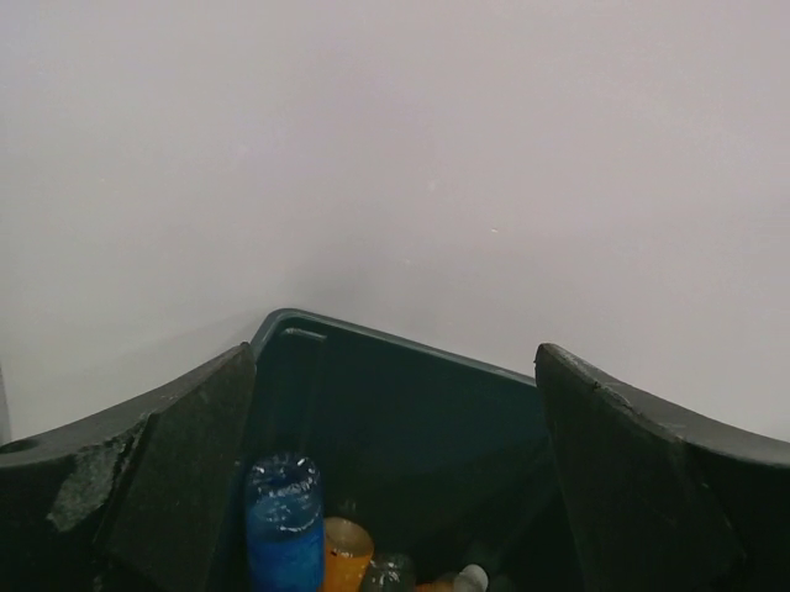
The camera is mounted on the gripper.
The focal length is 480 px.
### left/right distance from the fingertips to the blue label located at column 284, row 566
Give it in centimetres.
Left 8.8 centimetres.

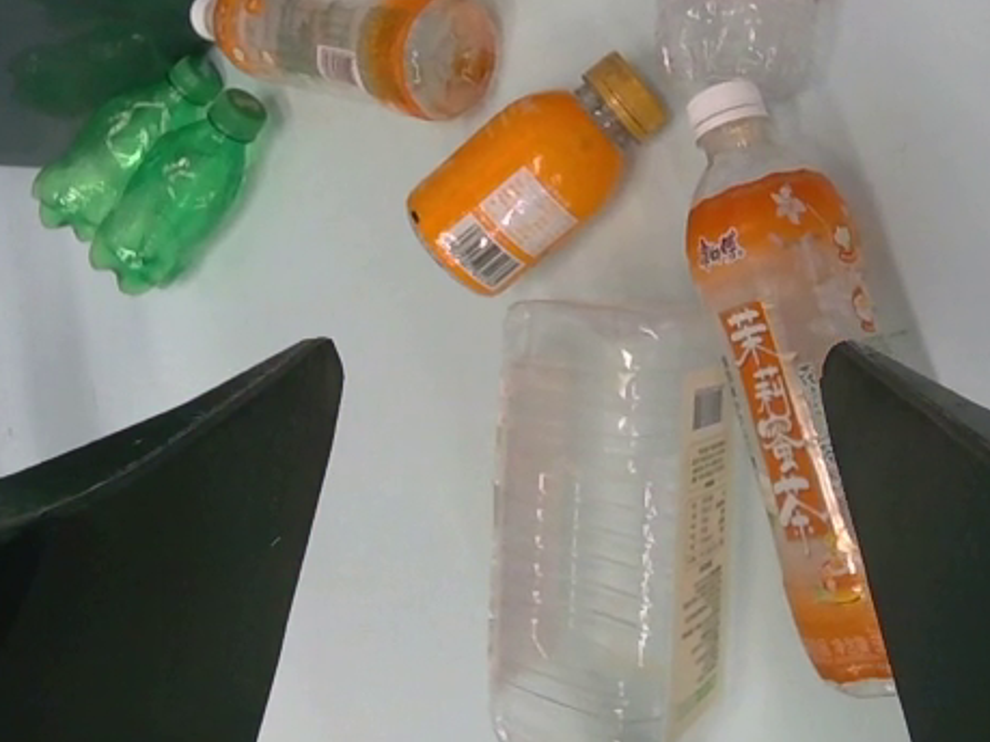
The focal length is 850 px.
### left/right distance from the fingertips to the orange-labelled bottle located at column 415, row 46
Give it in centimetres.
Left 7.8 centimetres.

